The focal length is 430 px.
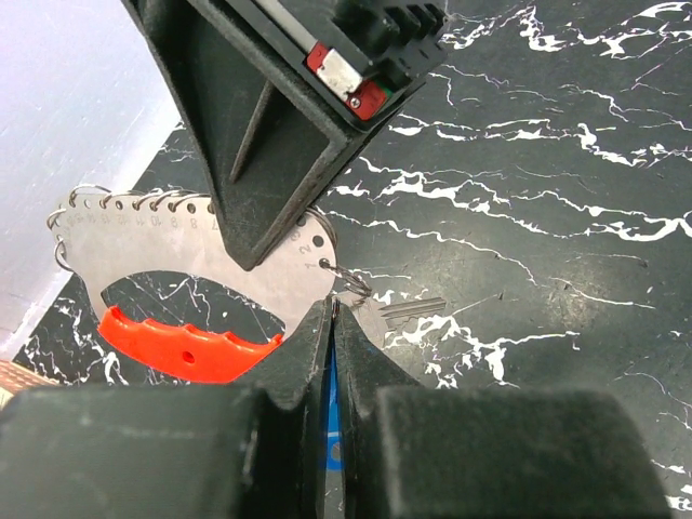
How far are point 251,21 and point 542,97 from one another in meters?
0.29

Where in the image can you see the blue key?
(331, 416)

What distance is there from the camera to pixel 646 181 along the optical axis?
25.3cm

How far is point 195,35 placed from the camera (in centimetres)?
11.6

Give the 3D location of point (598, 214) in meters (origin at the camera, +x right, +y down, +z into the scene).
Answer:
(0.160, -0.029, 0.258)

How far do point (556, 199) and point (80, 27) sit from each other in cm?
55.1

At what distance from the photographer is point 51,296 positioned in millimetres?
542

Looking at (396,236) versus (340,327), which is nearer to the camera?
(340,327)

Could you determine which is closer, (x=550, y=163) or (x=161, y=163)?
(x=550, y=163)

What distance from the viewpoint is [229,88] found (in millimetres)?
120

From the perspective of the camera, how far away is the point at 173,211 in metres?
0.17

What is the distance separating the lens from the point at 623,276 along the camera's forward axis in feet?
0.78

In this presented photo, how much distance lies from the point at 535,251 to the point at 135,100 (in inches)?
21.06

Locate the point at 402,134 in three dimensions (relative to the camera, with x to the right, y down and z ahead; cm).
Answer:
(5.6, -11.1, 36.7)

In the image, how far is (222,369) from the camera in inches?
7.36

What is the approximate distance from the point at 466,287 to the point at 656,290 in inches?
4.03

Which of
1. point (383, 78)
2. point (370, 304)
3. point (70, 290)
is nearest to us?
point (383, 78)

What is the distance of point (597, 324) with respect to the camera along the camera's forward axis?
0.764 ft
